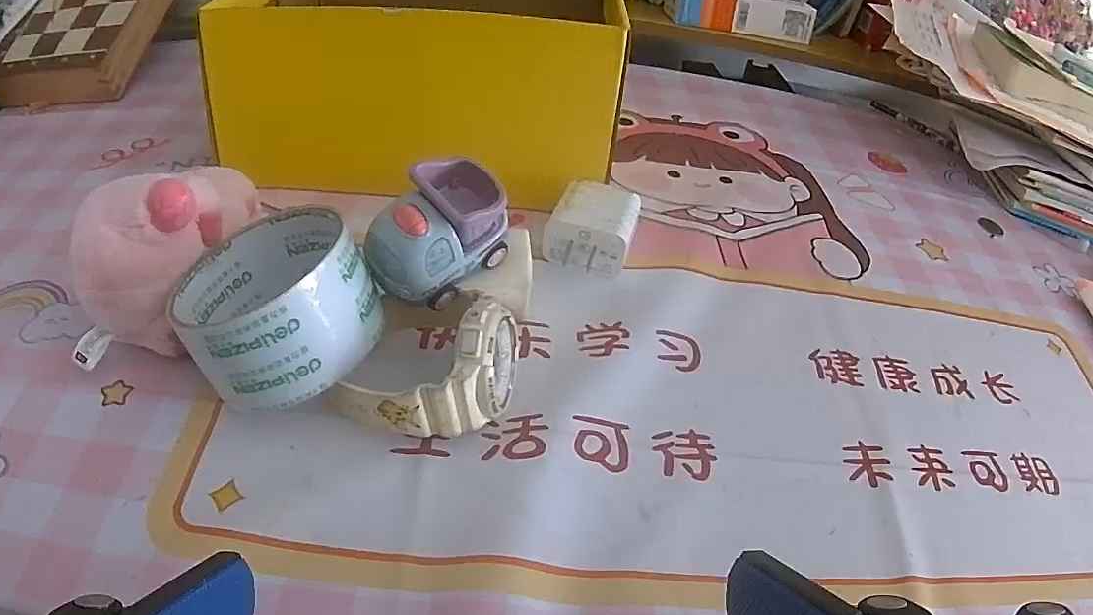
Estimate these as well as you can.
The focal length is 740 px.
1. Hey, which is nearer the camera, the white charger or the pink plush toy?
The pink plush toy.
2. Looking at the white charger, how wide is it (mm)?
Around 43 mm.
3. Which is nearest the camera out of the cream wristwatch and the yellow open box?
The cream wristwatch.
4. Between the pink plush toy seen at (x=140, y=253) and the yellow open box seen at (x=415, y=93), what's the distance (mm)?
Around 175 mm.
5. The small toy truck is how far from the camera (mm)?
Around 280 mm.
